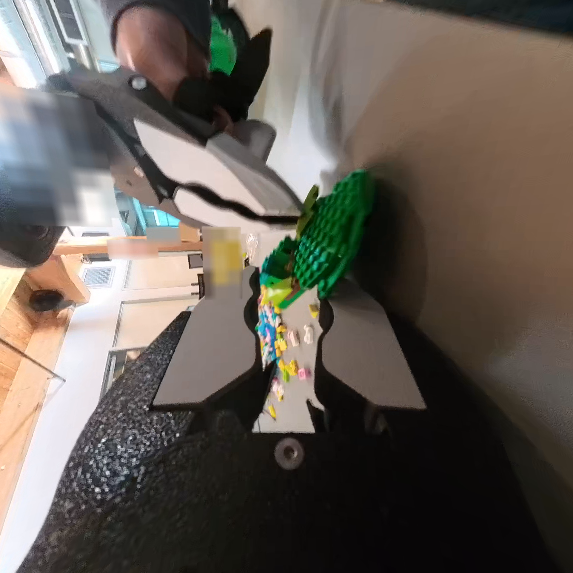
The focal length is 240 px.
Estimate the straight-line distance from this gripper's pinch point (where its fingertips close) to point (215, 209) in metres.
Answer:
0.059

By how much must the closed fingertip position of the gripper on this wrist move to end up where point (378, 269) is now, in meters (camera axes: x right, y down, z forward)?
(0.042, 0.001, -0.035)

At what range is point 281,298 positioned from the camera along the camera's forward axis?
0.133 meters

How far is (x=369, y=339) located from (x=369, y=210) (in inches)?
1.89

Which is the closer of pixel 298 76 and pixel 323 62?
pixel 323 62

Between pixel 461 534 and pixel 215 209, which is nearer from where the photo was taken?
pixel 461 534

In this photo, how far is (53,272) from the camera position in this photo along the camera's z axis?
359.4 cm

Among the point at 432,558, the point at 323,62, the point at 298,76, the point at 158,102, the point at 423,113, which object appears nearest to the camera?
the point at 432,558

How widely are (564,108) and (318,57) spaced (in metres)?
0.147

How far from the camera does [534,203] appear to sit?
5.6cm

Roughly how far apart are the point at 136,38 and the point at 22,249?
0.412 ft

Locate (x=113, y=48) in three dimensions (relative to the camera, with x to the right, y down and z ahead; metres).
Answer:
(-0.102, -0.141, 0.142)

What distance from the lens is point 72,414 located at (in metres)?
3.229

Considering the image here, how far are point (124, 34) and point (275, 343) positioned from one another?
271 millimetres

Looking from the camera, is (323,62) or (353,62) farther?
(323,62)

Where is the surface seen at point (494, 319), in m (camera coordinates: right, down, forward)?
(0.056, 0.009, 0.065)

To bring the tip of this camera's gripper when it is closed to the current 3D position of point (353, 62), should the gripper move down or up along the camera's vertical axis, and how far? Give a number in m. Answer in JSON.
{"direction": "up", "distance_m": 0.098}

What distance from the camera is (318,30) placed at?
145mm

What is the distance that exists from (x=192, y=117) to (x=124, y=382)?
11.6 centimetres

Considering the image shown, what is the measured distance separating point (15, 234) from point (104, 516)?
0.148 meters

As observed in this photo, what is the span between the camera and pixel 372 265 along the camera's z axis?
0.369 ft

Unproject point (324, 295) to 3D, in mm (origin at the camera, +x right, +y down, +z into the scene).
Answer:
(16, 4, 100)

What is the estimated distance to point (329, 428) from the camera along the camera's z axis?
6.74 inches

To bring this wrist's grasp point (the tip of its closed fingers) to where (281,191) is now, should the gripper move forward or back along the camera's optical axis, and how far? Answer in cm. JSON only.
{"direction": "back", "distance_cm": 2.2}

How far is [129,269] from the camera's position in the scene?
488.3 cm

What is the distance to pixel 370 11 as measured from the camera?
10.1 cm

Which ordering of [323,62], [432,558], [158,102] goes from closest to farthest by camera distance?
1. [432,558]
2. [158,102]
3. [323,62]
